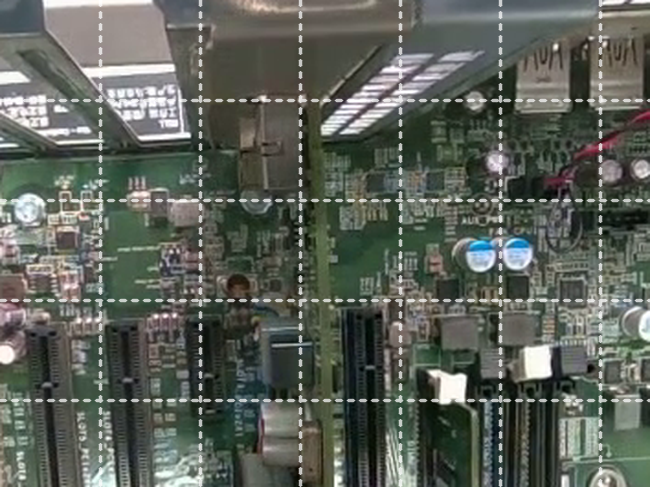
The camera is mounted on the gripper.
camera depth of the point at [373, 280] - 7.6 inches
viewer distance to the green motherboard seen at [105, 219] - 7.2 inches
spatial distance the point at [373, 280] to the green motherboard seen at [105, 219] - 2.8 inches
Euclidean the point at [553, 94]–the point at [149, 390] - 4.9 inches
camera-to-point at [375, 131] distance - 7.0 inches
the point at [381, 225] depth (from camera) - 7.6 inches
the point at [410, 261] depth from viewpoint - 7.7 inches
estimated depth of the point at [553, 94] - 7.2 inches
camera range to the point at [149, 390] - 7.3 inches
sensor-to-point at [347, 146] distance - 7.6 inches
